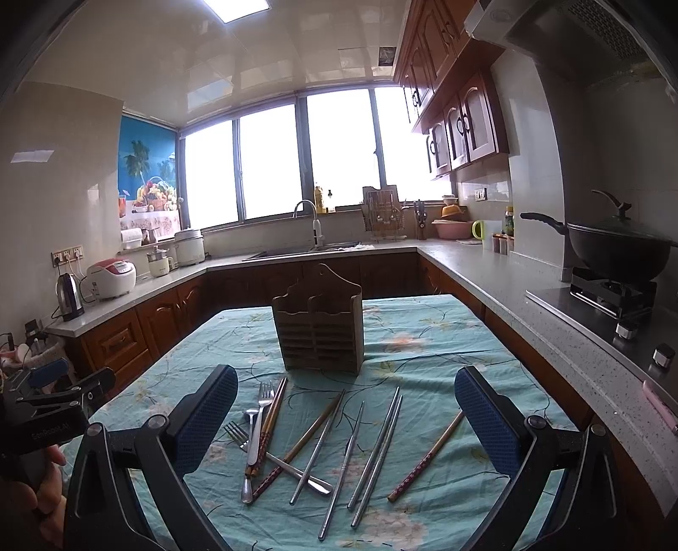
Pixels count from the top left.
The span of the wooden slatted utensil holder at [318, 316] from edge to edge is 15.4 cm.
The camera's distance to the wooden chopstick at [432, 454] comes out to 24.7 cm.
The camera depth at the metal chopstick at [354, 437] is 29.6 cm.
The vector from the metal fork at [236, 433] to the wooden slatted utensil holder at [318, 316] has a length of 22.6 cm.
